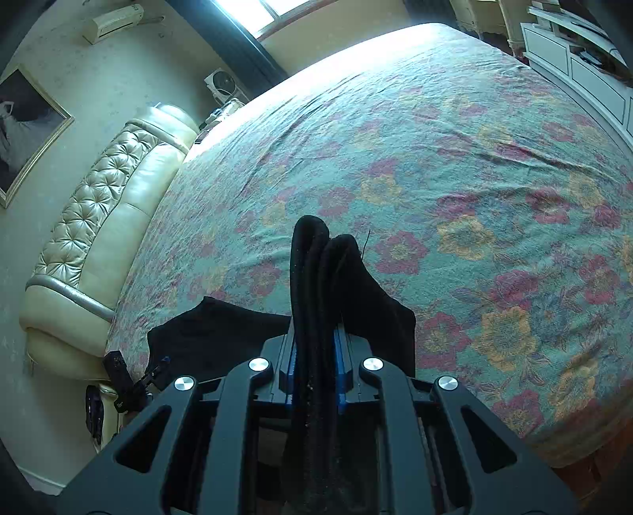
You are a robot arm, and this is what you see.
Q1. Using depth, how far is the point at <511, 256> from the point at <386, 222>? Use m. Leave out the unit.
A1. 0.199

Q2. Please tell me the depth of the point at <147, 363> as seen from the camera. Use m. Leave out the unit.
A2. 0.565

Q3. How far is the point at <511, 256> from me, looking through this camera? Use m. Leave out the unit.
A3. 0.239

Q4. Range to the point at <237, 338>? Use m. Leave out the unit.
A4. 0.410

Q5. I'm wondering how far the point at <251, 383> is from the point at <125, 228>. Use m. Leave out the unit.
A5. 1.498

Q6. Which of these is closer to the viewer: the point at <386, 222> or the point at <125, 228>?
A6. point at <386, 222>

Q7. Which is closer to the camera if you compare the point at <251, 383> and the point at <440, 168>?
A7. point at <251, 383>

